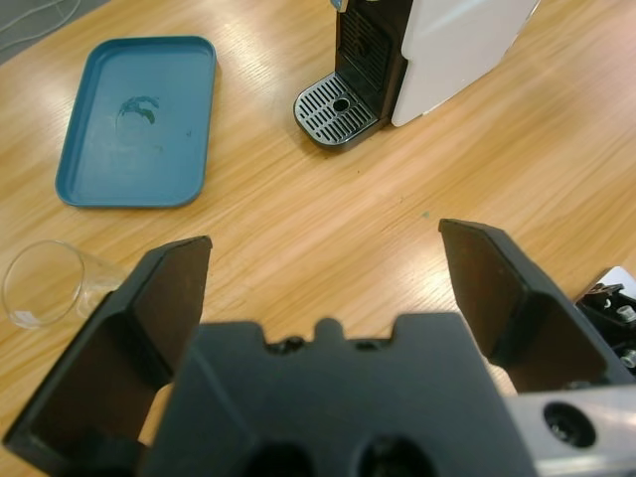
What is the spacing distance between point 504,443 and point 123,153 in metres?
0.44

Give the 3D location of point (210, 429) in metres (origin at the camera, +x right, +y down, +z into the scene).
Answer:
(-0.017, 0.025, 0.042)

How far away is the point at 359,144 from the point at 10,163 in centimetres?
42.8

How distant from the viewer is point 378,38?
25.9 cm

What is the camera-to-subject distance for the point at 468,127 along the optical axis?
1.190 feet

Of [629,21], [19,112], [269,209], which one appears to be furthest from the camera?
[629,21]

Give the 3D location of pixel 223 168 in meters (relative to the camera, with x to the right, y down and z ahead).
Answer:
(-0.121, -0.106, 0.350)

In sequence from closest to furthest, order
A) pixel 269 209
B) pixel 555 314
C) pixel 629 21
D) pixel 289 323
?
pixel 555 314
pixel 289 323
pixel 269 209
pixel 629 21

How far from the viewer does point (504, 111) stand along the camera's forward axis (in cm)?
36.8

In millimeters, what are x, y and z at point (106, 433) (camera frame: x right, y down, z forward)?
(-49, 40, 66)

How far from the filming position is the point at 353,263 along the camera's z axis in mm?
324

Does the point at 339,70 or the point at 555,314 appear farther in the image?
the point at 339,70

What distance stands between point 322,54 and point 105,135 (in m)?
0.29

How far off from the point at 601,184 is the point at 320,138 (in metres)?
0.34

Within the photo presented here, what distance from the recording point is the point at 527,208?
338 mm

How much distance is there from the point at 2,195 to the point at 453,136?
0.55 meters

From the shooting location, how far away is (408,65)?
0.888 ft

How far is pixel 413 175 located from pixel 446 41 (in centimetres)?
12.9

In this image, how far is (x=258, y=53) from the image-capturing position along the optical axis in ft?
1.27

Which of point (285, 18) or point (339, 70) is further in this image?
point (285, 18)

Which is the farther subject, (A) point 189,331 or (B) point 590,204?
(B) point 590,204

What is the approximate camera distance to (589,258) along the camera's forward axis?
0.32 meters

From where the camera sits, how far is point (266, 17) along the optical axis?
0.40m
